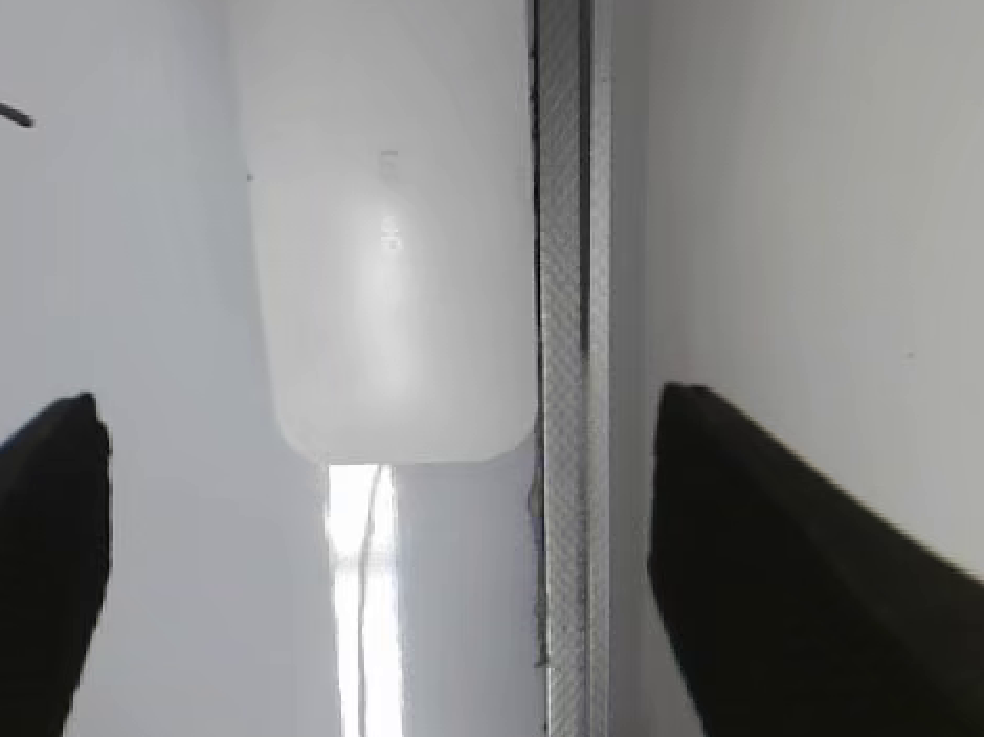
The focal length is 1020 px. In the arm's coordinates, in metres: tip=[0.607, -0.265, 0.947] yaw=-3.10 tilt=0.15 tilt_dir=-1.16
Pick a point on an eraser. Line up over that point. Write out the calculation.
Eraser: at (386, 168)
Where the gripper would land: (392, 214)
Gap right in the image: about -0.002 m
Gap up in the image: about 0.011 m
Image right, in the arm's axes = (cos(yaw), sin(yaw)) = (cos(-3.10), sin(-3.10)) = (-0.999, -0.042)
Image up, in the arm's axes = (-sin(yaw), cos(yaw)) = (0.042, -0.999)
Move = gap right * image right + gap up * image up = -0.002 * (-0.999, -0.042) + 0.011 * (0.042, -0.999) = (0.002, -0.011) m
Target = tip + move = (0.607, -0.265) + (0.002, -0.011) = (0.609, -0.276) m
Distance to move = sqrt(0.002^2 + (-0.011)^2) = 0.011 m
Lined up before moving (within 0.02 m)? 0.011 < 0.02, so yes
